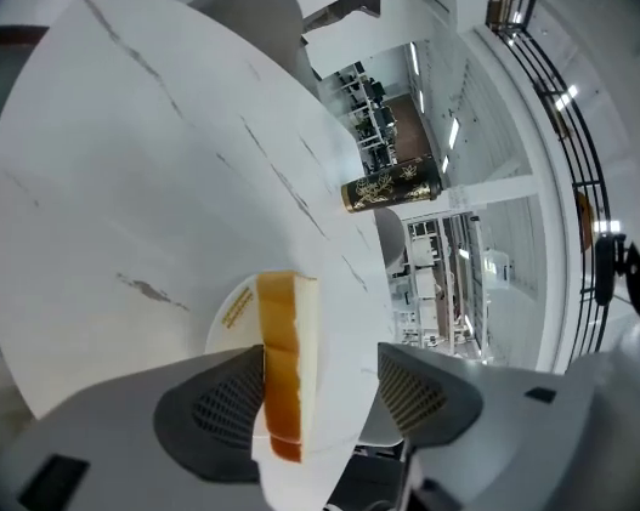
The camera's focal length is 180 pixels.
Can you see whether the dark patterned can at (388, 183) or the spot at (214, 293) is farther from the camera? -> dark patterned can at (388, 183)
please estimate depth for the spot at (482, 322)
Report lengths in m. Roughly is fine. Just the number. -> 1.73
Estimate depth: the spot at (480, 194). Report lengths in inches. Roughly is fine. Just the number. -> 61
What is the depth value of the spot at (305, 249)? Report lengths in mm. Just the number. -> 228
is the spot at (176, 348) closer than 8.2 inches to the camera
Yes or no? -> Yes.
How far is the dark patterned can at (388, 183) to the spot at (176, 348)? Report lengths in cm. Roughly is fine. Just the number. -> 36
